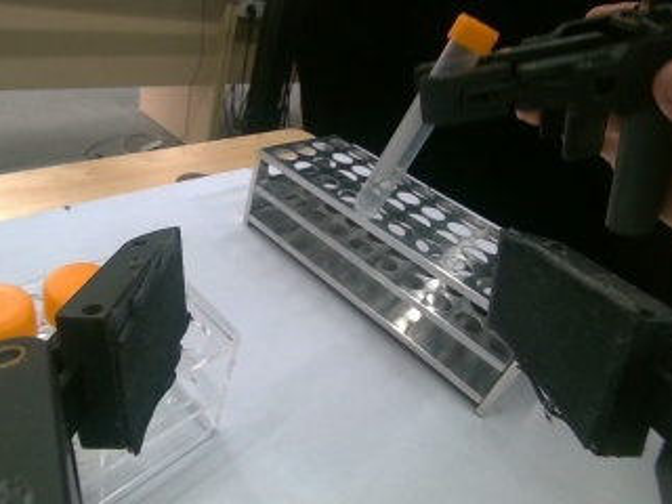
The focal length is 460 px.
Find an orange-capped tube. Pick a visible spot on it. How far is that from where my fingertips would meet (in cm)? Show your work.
Where the fingertips would meet: at (330, 282), depth ≈ 11.4 cm
Orange-capped tube: at (70, 276), depth ≈ 13.7 cm
Forward = object depth − fingertip depth = 13.7 − 11.4 = 2.3 cm
Right of the fingertips ≈ -7.6 cm
Down from the fingertips ≈ 0.0 cm
Straight-line distance = √(forward² + right² + down²) = √(2.3² + (-7.6)² + 0.0²) = 7.9 cm
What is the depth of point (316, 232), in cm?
34.9
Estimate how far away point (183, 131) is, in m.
1.97
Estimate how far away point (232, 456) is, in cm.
23.3
